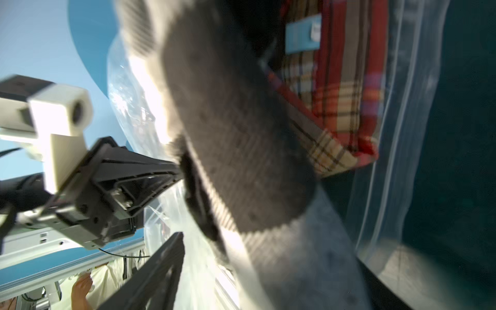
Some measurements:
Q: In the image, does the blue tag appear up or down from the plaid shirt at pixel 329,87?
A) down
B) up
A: B) up
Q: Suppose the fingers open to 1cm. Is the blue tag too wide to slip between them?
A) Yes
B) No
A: A) Yes
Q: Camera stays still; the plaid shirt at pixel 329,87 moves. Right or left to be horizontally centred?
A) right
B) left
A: B) left
